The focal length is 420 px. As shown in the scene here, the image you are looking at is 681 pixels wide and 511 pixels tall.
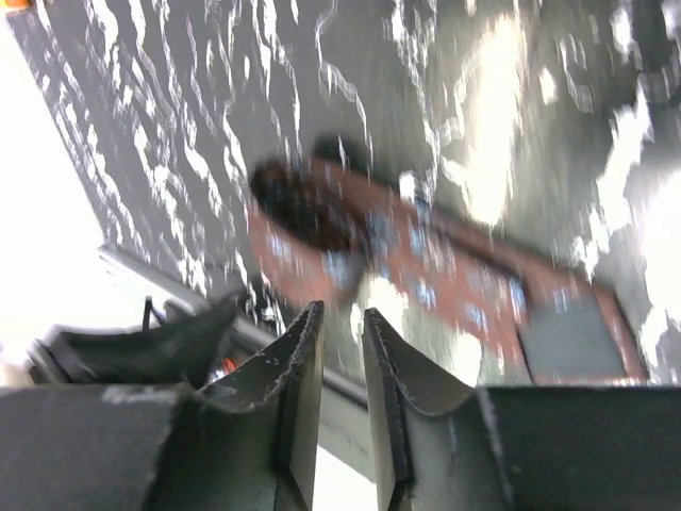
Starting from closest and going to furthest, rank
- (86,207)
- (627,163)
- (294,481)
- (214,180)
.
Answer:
(294,481) < (627,163) < (214,180) < (86,207)

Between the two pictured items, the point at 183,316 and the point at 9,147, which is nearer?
the point at 183,316

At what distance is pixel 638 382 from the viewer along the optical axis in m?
0.209

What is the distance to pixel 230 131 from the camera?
12.57 inches

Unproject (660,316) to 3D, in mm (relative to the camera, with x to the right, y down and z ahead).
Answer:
(145, 26, 189)

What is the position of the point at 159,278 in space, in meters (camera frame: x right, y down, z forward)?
(-0.256, 0.025, 0.573)

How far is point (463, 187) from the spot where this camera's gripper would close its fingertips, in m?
0.111

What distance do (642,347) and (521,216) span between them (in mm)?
86

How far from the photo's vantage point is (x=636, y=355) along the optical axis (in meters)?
0.204

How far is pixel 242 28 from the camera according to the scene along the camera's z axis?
0.261 meters

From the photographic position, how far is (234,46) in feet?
0.894

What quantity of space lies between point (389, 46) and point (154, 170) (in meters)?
0.311

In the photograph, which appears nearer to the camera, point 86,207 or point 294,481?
point 294,481

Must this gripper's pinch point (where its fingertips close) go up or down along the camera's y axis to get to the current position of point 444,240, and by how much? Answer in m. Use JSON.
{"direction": "up", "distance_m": 0.031}

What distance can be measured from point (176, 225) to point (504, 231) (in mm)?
362

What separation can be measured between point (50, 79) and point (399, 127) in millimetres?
473

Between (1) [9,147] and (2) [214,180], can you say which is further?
(1) [9,147]

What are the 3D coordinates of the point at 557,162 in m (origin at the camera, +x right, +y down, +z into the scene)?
(0.095, -0.044, 0.185)

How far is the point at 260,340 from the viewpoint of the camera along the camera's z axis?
18.22 inches

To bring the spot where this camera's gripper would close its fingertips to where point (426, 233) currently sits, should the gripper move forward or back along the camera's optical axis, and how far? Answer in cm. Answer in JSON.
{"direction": "forward", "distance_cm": 10.0}

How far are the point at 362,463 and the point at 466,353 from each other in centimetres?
24.2

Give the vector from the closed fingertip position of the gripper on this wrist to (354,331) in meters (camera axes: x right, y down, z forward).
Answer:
(0.010, 0.040, 0.196)

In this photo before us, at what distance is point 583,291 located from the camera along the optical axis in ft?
0.676

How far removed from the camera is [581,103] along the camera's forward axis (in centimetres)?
16.8

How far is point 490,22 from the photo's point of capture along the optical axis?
175 millimetres

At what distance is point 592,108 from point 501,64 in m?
0.042

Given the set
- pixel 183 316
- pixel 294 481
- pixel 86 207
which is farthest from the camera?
pixel 86 207
